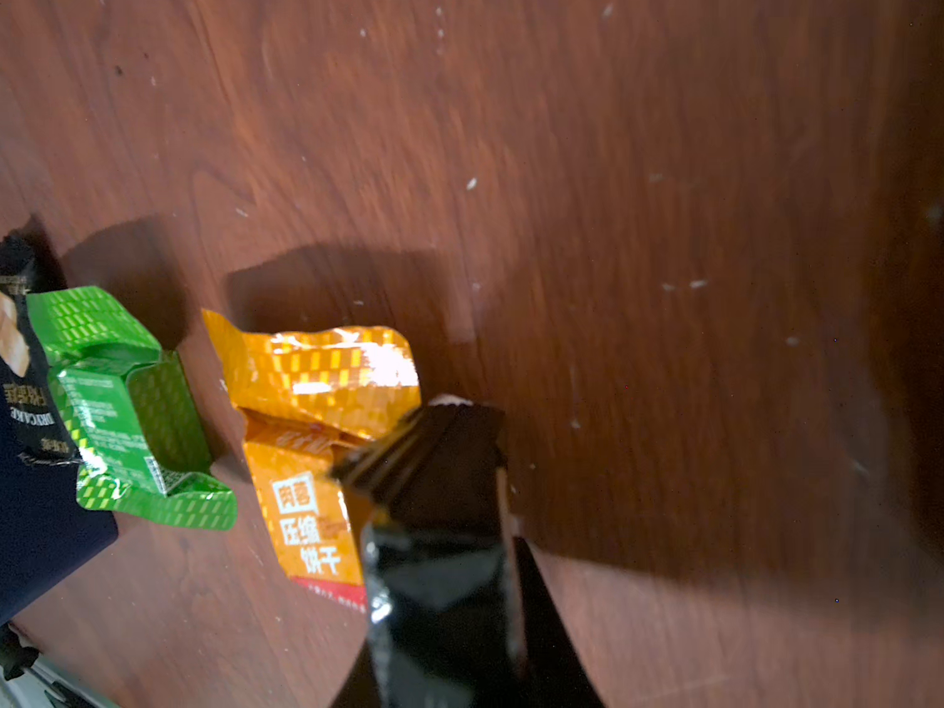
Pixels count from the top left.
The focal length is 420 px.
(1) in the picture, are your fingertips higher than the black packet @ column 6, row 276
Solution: No.
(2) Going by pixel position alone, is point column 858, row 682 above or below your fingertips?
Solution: Below.
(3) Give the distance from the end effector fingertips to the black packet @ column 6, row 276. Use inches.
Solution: ~7.0 inches.
